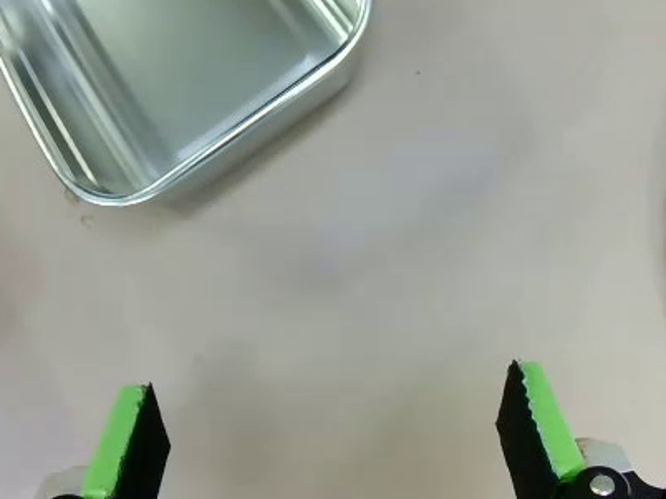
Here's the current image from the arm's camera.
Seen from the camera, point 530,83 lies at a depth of 23.3 centimeters.
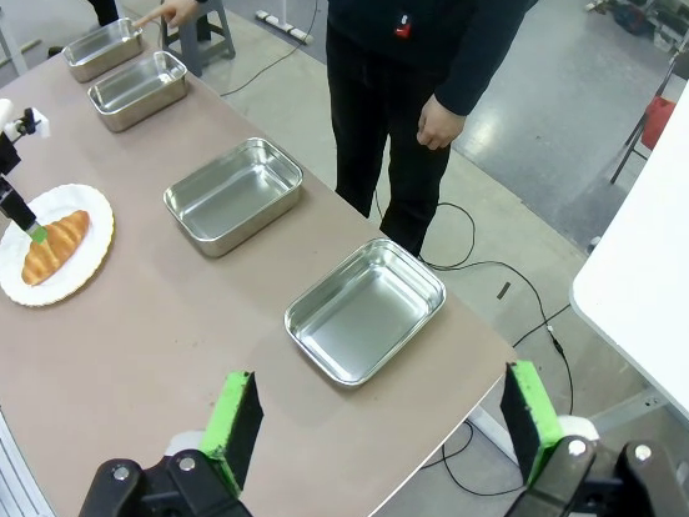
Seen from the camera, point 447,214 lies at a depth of 181.9 centimeters.
